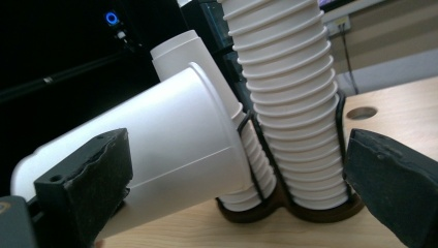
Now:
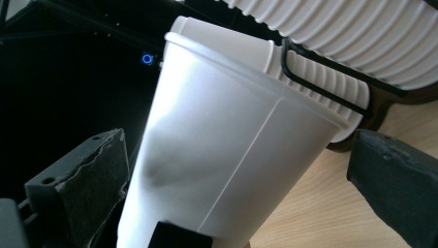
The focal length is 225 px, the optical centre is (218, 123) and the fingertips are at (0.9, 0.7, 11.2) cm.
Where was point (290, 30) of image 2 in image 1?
[263, 112]
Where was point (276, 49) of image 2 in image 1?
[241, 113]
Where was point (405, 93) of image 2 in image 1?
[294, 205]
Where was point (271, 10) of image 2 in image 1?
[263, 90]
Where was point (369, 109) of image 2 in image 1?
[267, 200]
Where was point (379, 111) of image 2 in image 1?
[272, 206]
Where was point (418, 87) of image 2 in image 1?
[305, 206]
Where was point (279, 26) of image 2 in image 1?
[258, 103]
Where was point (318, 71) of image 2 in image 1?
[256, 150]
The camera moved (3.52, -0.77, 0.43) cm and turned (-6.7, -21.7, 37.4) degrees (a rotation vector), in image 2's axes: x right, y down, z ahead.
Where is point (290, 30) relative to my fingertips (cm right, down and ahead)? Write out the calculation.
Same point in image 1: (263, 112)
Lens distortion: small
Corrected for the turn = (263, 112) rotated by (6.7, 21.7, -37.4) degrees = (330, 23)
Disparity in x = 330 - 290 = 40 px
Pixels from centre = 330 - 218 = 112 px
Depth = (focal length * move right - pixels from centre * move ahead) / disparity = (225 * 3.52 - 112 * 0.43) / 40 = (792 - 48.16) / 40 = 743.84 / 40 = 18.6 cm
Right of the camera = (x - centre x) * depth / focal length = (290 - 218) * 18.6 / 225 = 6.0 cm
Down from the camera = (y - centre y) * depth / focal length = (30 - 123) * 18.6 / 225 = -7.7 cm
Offset = (right, down, depth) - fingertips = (6.0, -7.7, 18.6) - (0.9, 0.7, 11.2) = (5.1, -8.4, 7.4) cm
Would closing now pinch that exact spot? no
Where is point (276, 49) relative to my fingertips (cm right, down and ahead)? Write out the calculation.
Same point in image 1: (241, 113)
Lens distortion: small
Corrected for the turn = (241, 113) rotated by (6.7, 21.7, -37.4) degrees = (308, 43)
Disparity in x = 308 - 276 = 32 px
Pixels from centre = 308 - 218 = 90 px
Depth = (focal length * move right - pixels from centre * move ahead) / disparity = (225 * 3.52 - 90 * 0.43) / 32 = (792 - 38.7) / 32 = 753.3 / 32 = 23.5 cm
Right of the camera = (x - centre x) * depth / focal length = (276 - 218) * 23.5 / 225 = 6.1 cm
Down from the camera = (y - centre y) * depth / focal length = (49 - 123) * 23.5 / 225 = -7.7 cm
Offset = (right, down, depth) - fingertips = (6.1, -7.7, 23.5) - (0.9, 0.7, 11.2) = (5.2, -8.4, 12.3) cm
Would closing now pinch that exact spot? no
